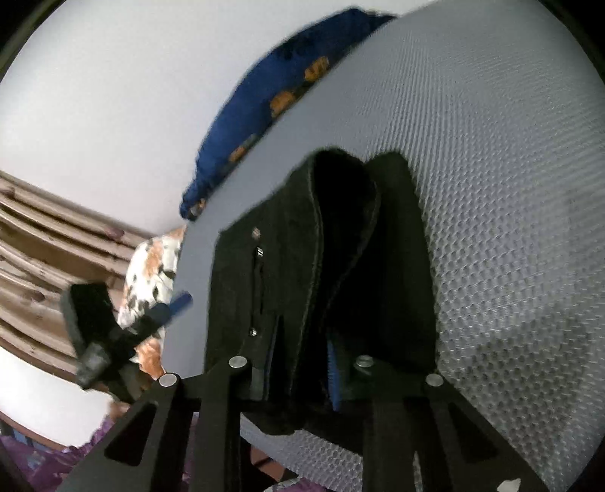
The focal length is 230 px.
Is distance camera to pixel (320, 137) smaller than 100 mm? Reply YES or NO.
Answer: NO
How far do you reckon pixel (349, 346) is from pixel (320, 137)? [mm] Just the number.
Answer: 268
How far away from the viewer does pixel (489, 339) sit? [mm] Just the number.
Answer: 83
